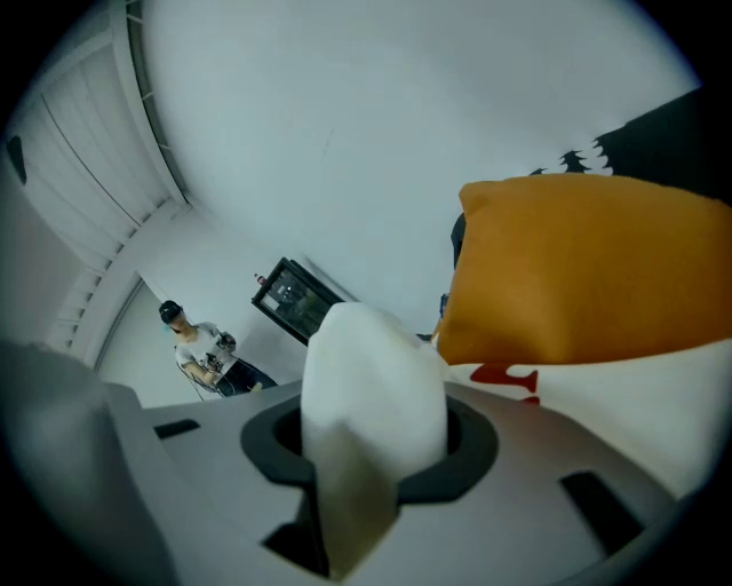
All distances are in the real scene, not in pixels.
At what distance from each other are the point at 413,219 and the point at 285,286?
0.817 m

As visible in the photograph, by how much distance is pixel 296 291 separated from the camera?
3.181 ft

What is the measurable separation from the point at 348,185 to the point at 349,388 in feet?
1.660

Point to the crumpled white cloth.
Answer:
(372,377)

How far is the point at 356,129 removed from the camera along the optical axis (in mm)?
301

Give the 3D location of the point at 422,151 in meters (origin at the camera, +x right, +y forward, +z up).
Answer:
(0.108, 0.284, 0.276)

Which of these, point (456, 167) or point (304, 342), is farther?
point (304, 342)

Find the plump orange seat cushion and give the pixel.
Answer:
(594, 264)

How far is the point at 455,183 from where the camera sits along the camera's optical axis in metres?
0.302

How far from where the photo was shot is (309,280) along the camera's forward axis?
37.60 inches

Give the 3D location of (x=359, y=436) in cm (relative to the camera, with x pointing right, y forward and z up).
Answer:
(-0.4, 6.2, -6.4)

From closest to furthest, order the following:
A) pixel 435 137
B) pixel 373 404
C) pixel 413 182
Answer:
pixel 373 404, pixel 435 137, pixel 413 182

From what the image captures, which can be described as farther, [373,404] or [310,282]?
[310,282]

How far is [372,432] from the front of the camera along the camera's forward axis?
0.207 ft

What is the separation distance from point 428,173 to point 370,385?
0.398 meters

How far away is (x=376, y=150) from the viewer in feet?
1.067

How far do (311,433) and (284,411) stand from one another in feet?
0.055

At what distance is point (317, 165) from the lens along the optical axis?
0.427 metres

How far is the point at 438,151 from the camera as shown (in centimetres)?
26.8
